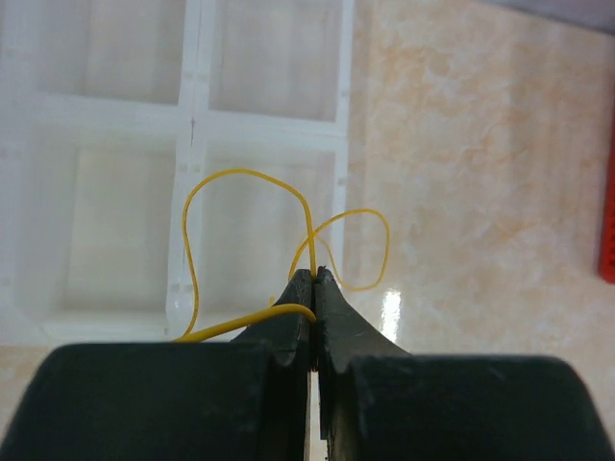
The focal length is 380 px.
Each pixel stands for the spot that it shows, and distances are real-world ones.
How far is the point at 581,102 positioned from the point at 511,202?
0.497 feet

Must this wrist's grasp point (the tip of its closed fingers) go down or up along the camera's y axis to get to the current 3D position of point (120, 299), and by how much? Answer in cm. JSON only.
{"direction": "down", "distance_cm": 4.3}

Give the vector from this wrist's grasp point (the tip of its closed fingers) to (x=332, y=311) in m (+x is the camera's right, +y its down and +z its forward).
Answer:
(0.004, 0.002, -0.051)

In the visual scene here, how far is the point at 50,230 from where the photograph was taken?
11.75 inches

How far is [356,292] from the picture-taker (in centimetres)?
37.7

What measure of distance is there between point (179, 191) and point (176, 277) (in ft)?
0.21

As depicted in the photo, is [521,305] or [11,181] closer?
[11,181]

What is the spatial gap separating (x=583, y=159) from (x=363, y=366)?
508 millimetres

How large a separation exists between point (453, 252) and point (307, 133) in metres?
0.21

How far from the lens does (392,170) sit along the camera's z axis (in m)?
0.39

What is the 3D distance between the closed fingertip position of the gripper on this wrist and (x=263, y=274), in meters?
0.22

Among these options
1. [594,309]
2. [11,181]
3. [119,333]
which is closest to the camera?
[11,181]

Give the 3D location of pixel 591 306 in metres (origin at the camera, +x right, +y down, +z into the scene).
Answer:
(0.317, 0.086, 0.421)

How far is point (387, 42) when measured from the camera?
394 mm

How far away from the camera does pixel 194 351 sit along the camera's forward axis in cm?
3.4

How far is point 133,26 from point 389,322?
0.38 m

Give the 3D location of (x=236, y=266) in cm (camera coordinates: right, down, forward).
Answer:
(-7.2, 3.4, 35.7)

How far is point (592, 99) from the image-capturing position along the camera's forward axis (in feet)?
1.42

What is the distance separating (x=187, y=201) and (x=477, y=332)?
32.0 cm

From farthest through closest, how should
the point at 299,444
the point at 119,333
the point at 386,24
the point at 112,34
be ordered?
the point at 386,24 → the point at 112,34 → the point at 119,333 → the point at 299,444

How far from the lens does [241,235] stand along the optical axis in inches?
14.13

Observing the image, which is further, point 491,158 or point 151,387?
point 491,158

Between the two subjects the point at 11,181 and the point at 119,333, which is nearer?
the point at 11,181

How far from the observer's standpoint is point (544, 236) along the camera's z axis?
0.41 meters

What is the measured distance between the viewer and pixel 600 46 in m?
0.44

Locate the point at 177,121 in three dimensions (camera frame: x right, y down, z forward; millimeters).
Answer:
(-101, -82, 278)

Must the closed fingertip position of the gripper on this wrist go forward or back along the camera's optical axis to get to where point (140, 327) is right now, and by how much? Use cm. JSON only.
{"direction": "forward", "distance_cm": 15.4}
